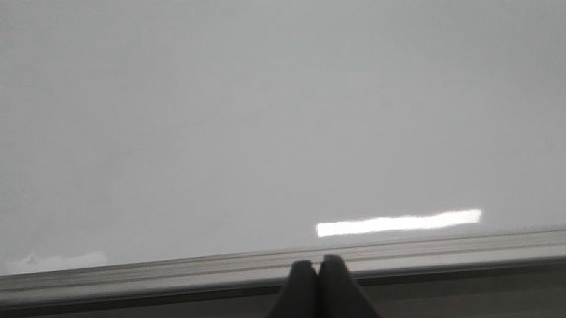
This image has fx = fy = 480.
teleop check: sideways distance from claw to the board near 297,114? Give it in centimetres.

left by 1.2

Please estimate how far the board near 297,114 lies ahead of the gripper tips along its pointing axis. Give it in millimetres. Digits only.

203

